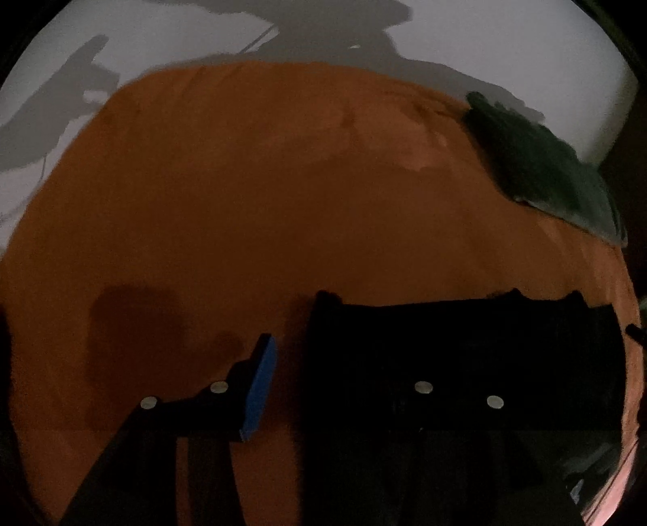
Input: The spot at pixel (207, 437) vs the spot at pixel (154, 345), which is nearer the lens? Answer in JSON.
Output: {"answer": "spot at pixel (207, 437)"}
Input: Need depth of the spot at pixel (122, 322) from the camera. Give it in cm. A rough figure will do. Answer in JSON.
Output: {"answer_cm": 16}
Input: Give me the depth of the spot at pixel (272, 330). Give it in cm. A rough figure will do. Answer in JSON.
Output: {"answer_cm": 18}
Input: How much distance separates the camera from the spot at pixel (130, 329), in cm? A rough figure will do. Answer in JSON.
Output: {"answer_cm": 16}
Input: Quick one: depth of the spot at pixel (247, 344), in cm? A rough figure will do. Answer in JSON.
Output: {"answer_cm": 17}
